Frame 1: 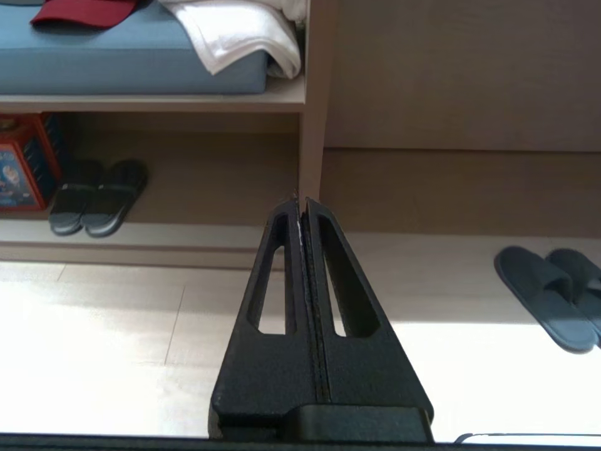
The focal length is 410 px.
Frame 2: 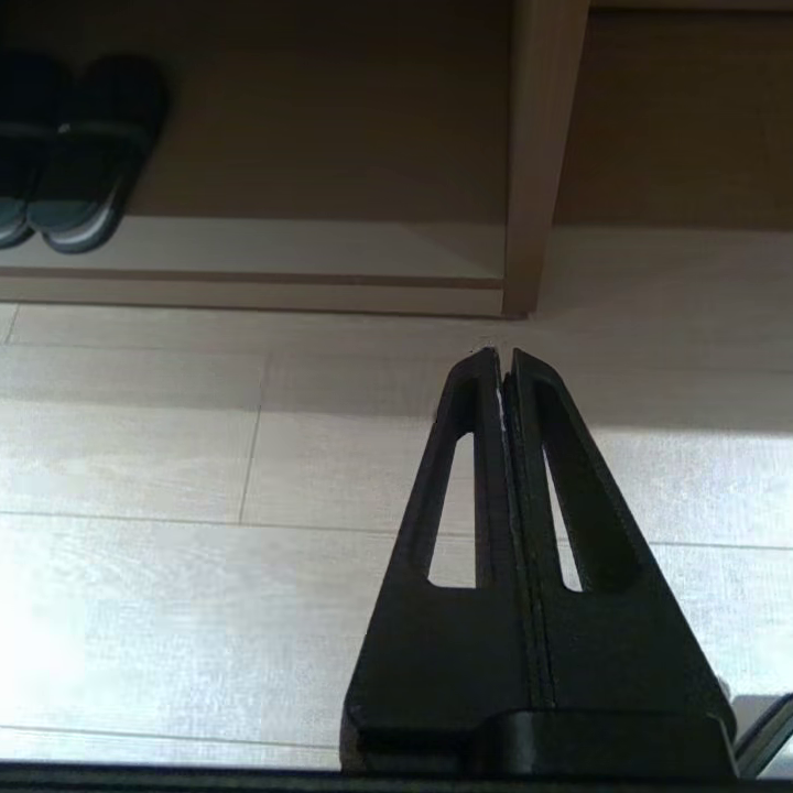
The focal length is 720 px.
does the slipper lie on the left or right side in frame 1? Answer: right
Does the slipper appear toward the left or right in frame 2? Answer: left
